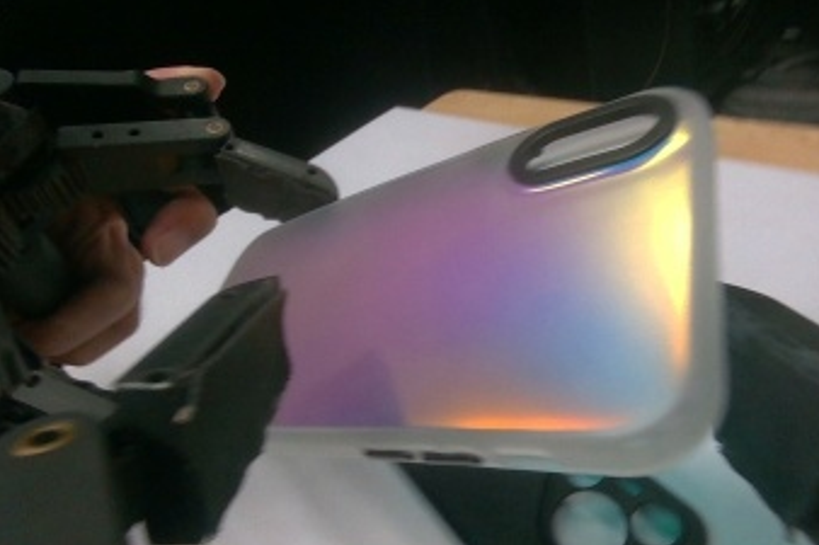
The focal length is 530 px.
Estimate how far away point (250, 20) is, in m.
1.075
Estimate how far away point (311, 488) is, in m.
0.277
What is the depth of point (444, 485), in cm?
24.5
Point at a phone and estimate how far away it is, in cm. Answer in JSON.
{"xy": [597, 524], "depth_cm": 21.3}
